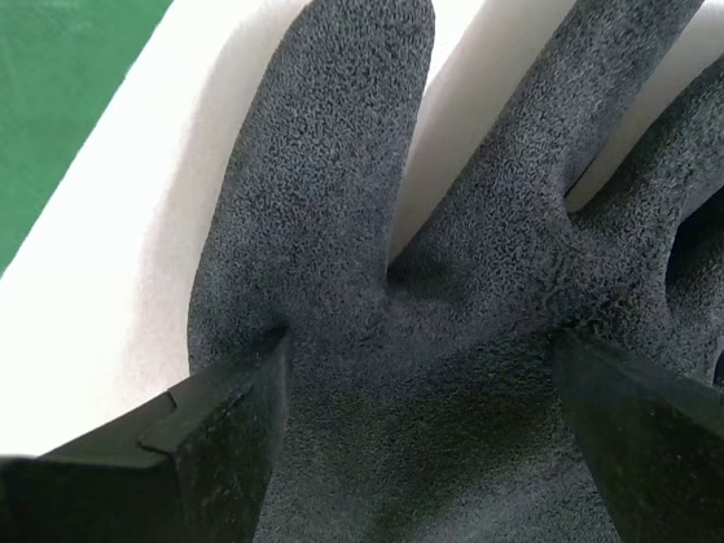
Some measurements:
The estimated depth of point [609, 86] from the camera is 9.7 centimetres.
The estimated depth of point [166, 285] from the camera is 12.0 centimetres.
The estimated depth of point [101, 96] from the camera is 10.7 centimetres.
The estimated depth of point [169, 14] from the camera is 10.4 centimetres.
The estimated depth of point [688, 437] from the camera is 6.6 centimetres.
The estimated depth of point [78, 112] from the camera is 10.7 centimetres.
